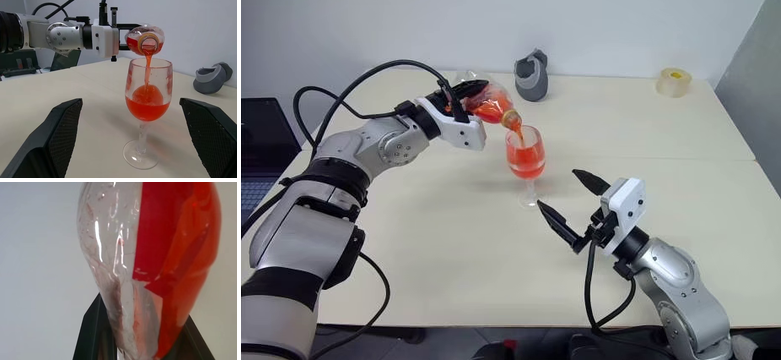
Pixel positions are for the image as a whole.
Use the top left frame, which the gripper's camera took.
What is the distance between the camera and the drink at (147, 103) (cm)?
about 20.3 cm
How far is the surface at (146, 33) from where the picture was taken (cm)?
about 21.6 cm
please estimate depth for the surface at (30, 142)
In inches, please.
about 2.3 in
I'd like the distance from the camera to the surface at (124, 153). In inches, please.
about 10.6 in
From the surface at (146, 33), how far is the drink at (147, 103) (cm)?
about 10.3 cm
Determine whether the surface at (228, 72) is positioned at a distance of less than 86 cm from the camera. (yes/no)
yes
